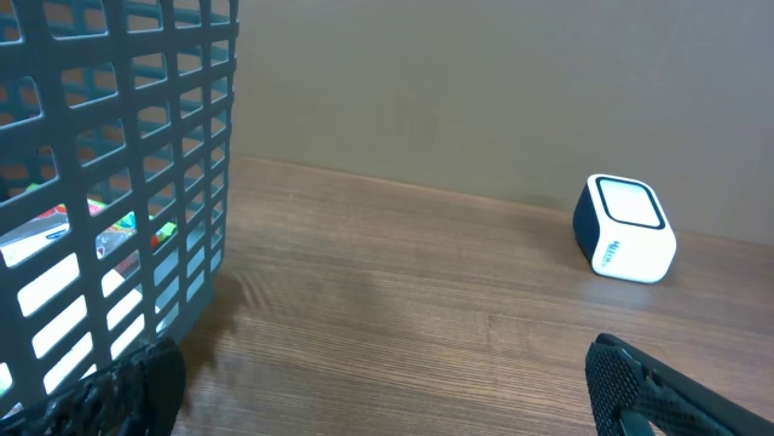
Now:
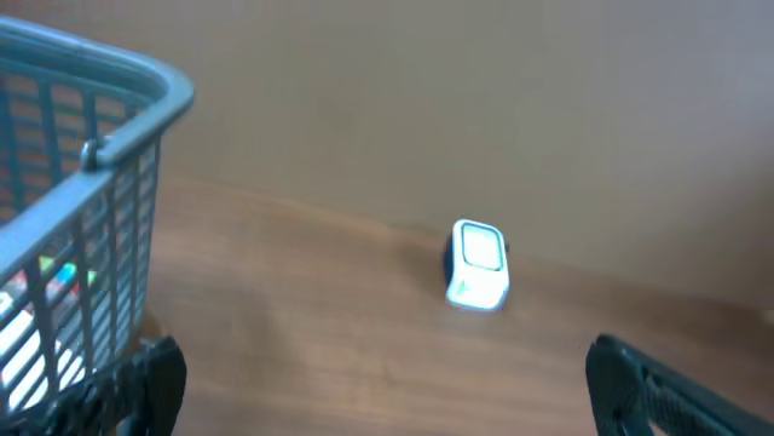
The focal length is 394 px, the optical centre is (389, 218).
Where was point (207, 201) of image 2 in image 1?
[292, 179]
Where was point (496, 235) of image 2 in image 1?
[645, 190]
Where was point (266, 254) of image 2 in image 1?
[359, 225]
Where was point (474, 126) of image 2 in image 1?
[600, 55]
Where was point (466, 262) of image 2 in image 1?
[613, 219]
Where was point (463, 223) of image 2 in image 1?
[598, 177]
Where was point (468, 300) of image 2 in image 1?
[621, 272]
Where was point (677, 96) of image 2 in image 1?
out of view
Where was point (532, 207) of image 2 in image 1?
[684, 159]
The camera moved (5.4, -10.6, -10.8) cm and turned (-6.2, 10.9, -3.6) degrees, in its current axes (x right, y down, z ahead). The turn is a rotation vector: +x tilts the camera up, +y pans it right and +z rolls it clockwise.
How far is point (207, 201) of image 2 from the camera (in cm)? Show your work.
Same point in image 1: (292, 179)
Lens distortion: small
Corrected for the turn = (292, 179) rotated by (6.2, -10.9, 3.6) degrees = (209, 122)
Shift in y = 122 - 201 = -79 px
Pixels from centre = 122 - 218 = -96 px
Depth = (focal length * move down - pixels from centre * move ahead) / shift = (394 * (-10.6) - (-96) * (-10.8)) / (-79) = (-4176.4 - 1036.8) / (-79) = -5213.2 / (-79) = 66.0 cm
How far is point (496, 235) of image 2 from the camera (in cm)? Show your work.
Same point in image 1: (645, 190)
Lens distortion: small
Corrected for the turn = (645, 190) rotated by (6.2, -10.9, 3.6) degrees = (554, 164)
Shift in y = 164 - 235 = -71 px
Pixels from centre = 164 - 218 = -54 px
Depth = (focal length * move down - pixels from centre * move ahead) / shift = (394 * (-10.6) - (-54) * (-10.8)) / (-71) = (-4176.4 - 583.2) / (-71) = -4759.6 / (-71) = 67.0 cm
